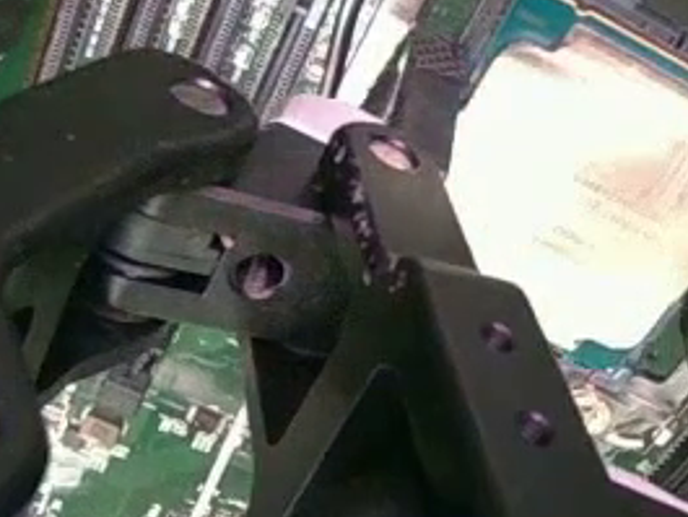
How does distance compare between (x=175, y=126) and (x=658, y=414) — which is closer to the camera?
(x=175, y=126)

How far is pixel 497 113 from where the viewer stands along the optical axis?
5.50 inches

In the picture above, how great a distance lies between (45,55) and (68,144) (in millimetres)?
69

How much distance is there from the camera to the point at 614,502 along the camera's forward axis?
0.073 metres

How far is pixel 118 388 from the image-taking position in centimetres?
19.8

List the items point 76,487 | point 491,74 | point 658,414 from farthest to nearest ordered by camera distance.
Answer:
1. point 76,487
2. point 658,414
3. point 491,74

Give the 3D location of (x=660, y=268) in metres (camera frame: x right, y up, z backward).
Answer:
(0.047, -0.002, -0.147)

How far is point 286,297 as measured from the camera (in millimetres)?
106

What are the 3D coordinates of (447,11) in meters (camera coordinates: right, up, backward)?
(0.014, 0.034, -0.140)

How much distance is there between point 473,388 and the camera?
0.256 ft

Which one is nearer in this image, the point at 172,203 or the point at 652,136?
the point at 172,203

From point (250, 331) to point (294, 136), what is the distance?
25 millimetres

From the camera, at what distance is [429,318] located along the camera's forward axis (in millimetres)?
85

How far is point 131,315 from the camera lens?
3.96 inches

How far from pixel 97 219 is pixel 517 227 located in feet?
0.244

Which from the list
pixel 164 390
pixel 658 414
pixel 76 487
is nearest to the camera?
pixel 658 414

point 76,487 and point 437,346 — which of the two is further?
point 76,487

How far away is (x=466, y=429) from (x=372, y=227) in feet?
0.100

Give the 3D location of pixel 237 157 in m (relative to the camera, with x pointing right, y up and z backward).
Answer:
(-0.010, 0.010, -0.106)

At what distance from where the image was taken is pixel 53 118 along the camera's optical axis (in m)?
0.094

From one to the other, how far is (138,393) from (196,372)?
1.3 cm

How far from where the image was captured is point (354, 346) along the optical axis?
0.099 metres
